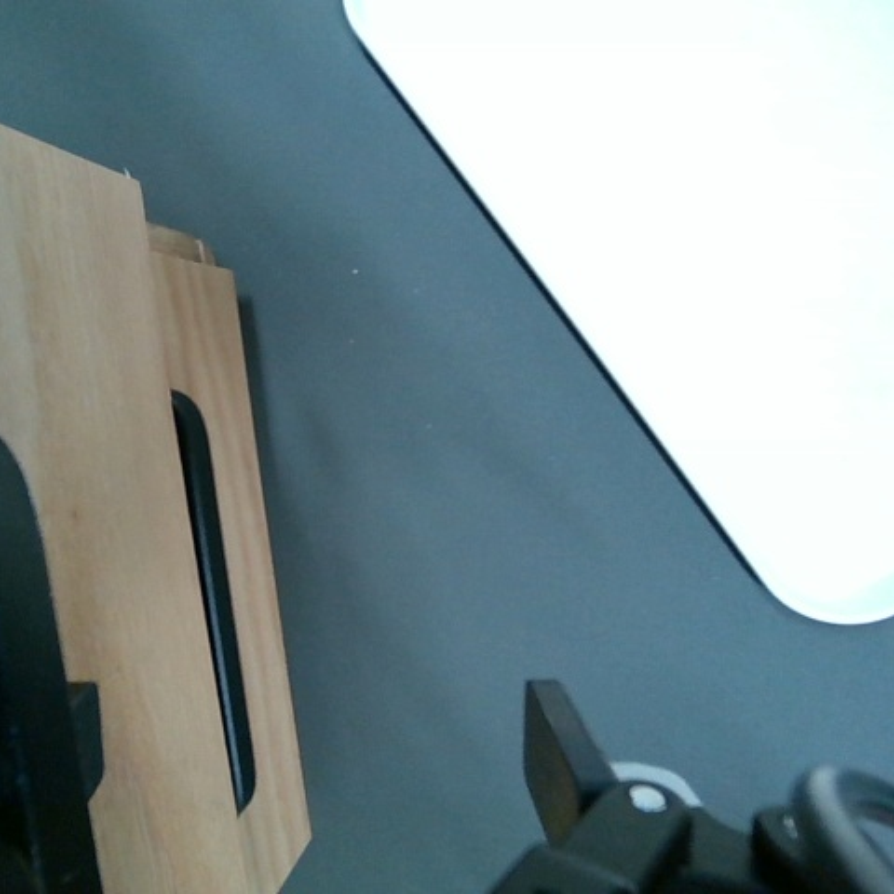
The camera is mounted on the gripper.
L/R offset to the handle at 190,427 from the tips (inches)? left 2.0 in
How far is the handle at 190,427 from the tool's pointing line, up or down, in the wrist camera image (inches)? up 1.8 in
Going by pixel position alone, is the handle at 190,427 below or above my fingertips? above
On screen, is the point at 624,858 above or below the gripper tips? below
